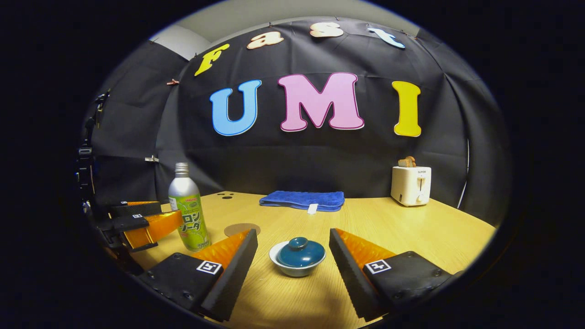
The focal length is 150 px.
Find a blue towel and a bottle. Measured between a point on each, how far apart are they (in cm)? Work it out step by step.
Blue towel: pixel (297, 200), depth ≈ 59.2 cm
Bottle: pixel (183, 190), depth ≈ 18.8 cm
Gap in the image plane ≈ 22.5 cm
Depth gap = 59.2 - 18.8 = 40.4 cm
Straight-line distance = sqrt(gap in the image plane^2 + depth gap^2) = sqrt(22.5^2 + 40.4^2) = 46.2 cm
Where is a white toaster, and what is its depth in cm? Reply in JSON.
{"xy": [411, 177], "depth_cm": 40.0}
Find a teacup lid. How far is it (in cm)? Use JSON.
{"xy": [301, 252], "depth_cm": 15.7}
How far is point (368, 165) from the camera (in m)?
0.597
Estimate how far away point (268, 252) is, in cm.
23.5
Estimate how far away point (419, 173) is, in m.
0.377
